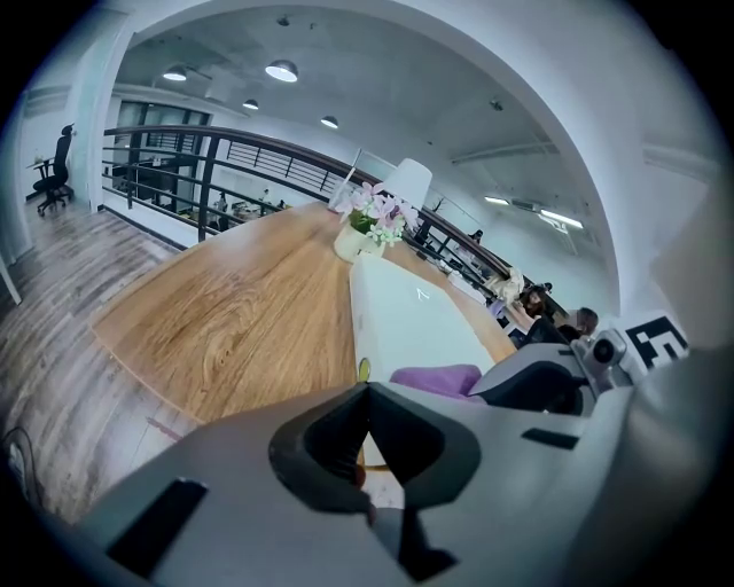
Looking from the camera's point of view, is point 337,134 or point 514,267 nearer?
point 514,267

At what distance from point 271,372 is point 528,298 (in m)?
2.512

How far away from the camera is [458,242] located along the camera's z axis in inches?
42.34

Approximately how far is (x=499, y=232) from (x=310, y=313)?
6535 mm

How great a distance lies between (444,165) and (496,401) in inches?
244.50

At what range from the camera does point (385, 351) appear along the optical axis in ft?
0.539

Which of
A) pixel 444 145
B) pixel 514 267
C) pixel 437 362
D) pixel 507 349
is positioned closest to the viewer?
pixel 437 362

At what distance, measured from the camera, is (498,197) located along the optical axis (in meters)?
4.184

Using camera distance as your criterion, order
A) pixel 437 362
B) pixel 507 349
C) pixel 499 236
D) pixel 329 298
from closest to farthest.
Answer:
pixel 437 362 → pixel 329 298 → pixel 507 349 → pixel 499 236

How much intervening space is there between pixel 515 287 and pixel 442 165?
506.6 cm

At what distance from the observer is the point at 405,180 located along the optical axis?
651 mm

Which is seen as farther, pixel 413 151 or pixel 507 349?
pixel 413 151

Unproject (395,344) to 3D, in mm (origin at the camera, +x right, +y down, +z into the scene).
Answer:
(30, 52, 177)

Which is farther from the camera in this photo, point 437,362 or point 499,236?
point 499,236

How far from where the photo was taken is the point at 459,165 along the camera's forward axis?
418.7cm

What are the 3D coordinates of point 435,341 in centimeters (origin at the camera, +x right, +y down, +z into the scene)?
(9.2, 6.2, 21.8)

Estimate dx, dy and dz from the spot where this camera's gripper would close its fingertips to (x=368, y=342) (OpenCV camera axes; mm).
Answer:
(-5, -1, 78)

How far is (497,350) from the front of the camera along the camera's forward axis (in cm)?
46.4

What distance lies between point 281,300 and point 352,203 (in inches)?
10.11

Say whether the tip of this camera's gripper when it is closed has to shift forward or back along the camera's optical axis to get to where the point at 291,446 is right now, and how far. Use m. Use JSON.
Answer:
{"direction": "back", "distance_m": 0.067}

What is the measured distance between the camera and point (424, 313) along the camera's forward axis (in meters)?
0.266

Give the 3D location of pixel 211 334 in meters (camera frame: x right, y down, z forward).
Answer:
(-0.165, 0.042, 0.146)

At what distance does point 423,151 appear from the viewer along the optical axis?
412.9 cm

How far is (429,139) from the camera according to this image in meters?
3.824

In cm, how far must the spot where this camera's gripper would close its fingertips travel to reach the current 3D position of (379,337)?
6.7

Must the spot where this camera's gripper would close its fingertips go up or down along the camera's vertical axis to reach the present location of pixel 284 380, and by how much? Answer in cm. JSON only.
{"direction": "down", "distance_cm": 3.2}

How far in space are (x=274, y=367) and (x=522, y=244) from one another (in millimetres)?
6068
